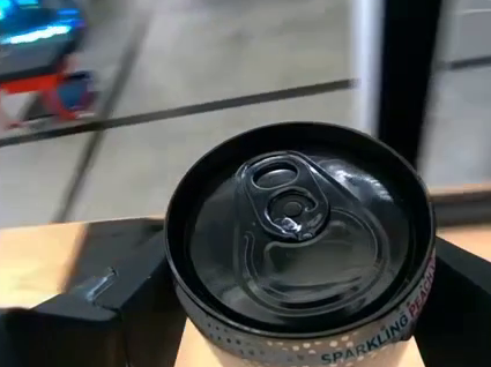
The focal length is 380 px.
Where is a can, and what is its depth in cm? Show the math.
Location: (299, 229)
Edge pixels: (166, 249), (433, 249)
Span in the image = 433 − 166 = 267 px
Real span ≈ 5.3 cm
Depth = focal length × real span / span in the image = 380 × 5.3 / 267 = 7.5 cm
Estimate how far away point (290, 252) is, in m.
0.076
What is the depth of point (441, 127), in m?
1.489
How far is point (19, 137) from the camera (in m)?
2.018
